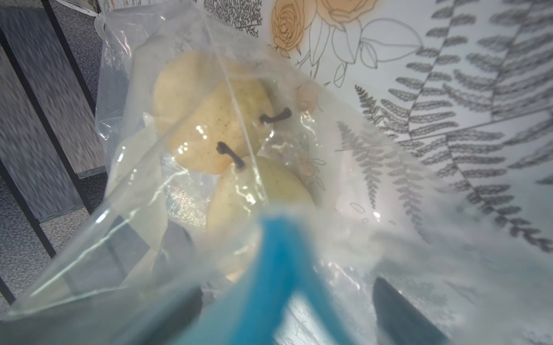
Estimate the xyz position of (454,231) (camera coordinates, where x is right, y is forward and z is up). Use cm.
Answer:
(7.8, 8.5, -2.4)

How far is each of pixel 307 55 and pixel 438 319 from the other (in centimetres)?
15.1

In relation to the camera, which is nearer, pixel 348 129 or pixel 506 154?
pixel 506 154

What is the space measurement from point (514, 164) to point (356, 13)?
8.1 cm

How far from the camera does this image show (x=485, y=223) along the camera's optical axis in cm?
7.5

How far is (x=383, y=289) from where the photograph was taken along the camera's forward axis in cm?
9.2

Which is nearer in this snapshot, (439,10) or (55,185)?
(439,10)

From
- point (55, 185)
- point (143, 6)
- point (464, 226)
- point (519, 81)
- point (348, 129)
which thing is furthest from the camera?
point (55, 185)

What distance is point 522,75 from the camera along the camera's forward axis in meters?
0.058

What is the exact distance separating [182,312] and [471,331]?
13.5cm

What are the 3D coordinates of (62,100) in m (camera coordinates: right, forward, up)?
(-0.505, 0.498, 0.159)

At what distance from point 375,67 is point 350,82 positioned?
0.043 feet

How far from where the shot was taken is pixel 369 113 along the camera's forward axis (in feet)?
0.316

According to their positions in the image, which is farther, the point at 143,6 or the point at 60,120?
the point at 60,120

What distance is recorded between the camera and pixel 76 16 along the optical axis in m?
0.514

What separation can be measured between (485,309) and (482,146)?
7.0 centimetres

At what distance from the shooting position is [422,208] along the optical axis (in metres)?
0.092

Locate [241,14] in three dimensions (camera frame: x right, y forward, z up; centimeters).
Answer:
(-2.4, 14.2, 10.2)

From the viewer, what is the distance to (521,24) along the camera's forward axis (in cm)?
5.5

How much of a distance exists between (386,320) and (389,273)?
3.3 cm

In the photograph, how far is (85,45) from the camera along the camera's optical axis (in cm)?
52.3

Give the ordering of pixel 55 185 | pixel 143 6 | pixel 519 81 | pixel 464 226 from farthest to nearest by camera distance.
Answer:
pixel 55 185, pixel 143 6, pixel 464 226, pixel 519 81

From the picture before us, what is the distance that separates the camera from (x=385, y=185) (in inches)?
4.01
